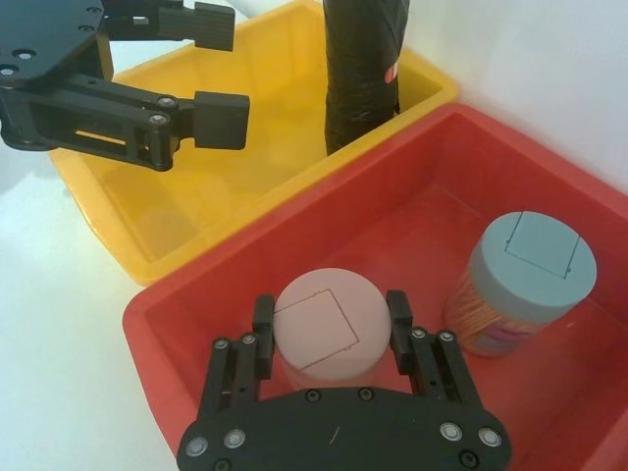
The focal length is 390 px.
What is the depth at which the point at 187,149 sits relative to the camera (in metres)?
0.339

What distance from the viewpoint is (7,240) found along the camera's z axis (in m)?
0.289

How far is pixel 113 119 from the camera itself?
0.386 ft

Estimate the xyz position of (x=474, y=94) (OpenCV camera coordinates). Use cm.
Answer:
(11.1, -9.8, 26.8)

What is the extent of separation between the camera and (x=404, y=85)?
11.15 inches

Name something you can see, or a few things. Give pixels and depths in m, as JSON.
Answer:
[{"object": "grey-blue lid", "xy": [525, 278], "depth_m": 0.166}, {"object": "pink lid", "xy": [329, 320], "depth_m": 0.156}]

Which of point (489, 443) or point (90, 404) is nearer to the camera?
point (489, 443)

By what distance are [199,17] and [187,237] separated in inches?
6.12

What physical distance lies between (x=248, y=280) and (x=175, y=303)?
44 millimetres

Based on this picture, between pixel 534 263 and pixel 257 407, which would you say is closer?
pixel 257 407

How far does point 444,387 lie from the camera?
13.3 centimetres

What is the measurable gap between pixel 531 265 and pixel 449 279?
88 millimetres

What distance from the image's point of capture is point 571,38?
204 mm

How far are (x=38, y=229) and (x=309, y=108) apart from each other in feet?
0.800

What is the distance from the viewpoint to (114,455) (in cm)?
21.0

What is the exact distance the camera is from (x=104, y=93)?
120mm

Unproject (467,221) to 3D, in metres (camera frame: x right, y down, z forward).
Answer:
(0.111, -0.010, 0.280)

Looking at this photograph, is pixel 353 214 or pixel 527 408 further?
pixel 353 214
